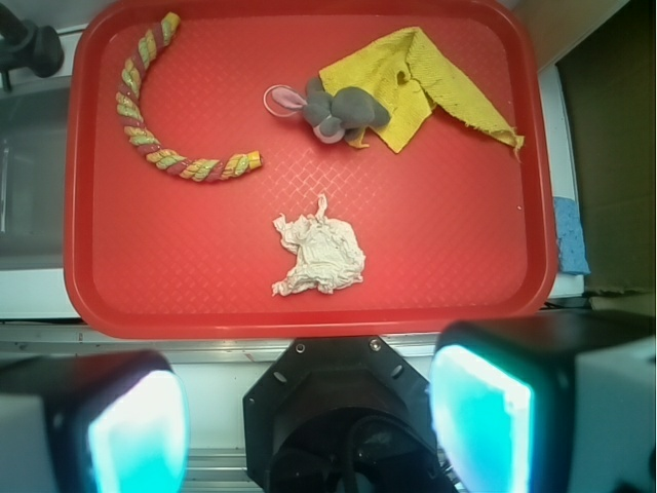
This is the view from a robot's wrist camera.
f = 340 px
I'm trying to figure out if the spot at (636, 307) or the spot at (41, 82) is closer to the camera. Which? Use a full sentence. Comparing the spot at (636, 307) and the spot at (41, 82), the smaller distance from the camera belongs to the spot at (636, 307).
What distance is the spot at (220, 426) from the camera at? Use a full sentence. The z-distance from the camera to the spot at (220, 426) is 0.283 m.
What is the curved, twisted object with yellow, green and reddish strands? A piece of twisted rope
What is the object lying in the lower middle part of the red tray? It is a crumpled piece of off-white paper or thin cloth.
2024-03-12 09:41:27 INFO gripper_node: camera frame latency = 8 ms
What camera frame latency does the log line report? The log line reports a camera frame latency of 8 ms.
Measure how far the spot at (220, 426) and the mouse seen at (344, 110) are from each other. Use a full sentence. The estimated distance from the mouse seen at (344, 110) to the spot at (220, 426) is 0.277 m.
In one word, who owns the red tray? Unknown
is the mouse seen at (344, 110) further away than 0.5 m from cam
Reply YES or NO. NO
